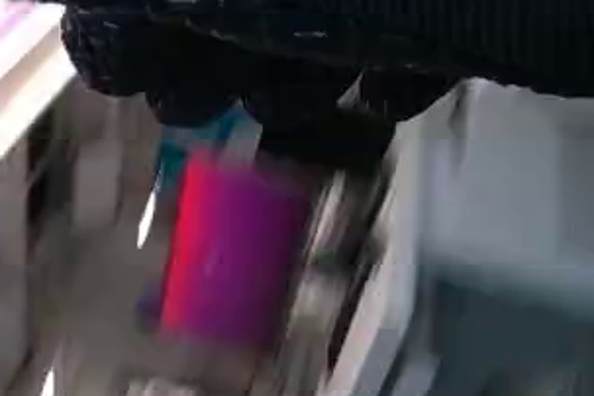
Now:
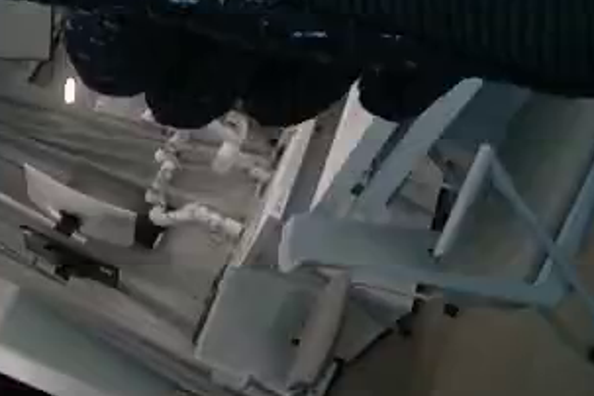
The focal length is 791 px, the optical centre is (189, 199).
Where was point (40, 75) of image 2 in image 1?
[11, 393]
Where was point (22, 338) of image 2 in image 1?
out of view
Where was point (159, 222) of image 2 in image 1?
out of view
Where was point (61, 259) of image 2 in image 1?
out of view
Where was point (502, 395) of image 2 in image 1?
out of view
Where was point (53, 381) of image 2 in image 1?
out of view
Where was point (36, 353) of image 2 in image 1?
out of view
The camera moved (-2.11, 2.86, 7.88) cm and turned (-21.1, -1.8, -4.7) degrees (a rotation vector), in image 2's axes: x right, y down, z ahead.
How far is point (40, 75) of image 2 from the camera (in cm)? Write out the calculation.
Same point in image 1: (11, 393)
Lens distortion: small
Corrected for the turn = (11, 393) rotated by (21.1, 1.8, 4.7) degrees = (37, 84)
Shift in y = 84 − 75 = 9 px, too small to triangulate
Estimated depth ≈ 463.0 cm
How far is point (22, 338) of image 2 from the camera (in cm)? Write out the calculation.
Same point in image 1: out of view, so can't triangulate
Estimated depth ≈ 432.2 cm
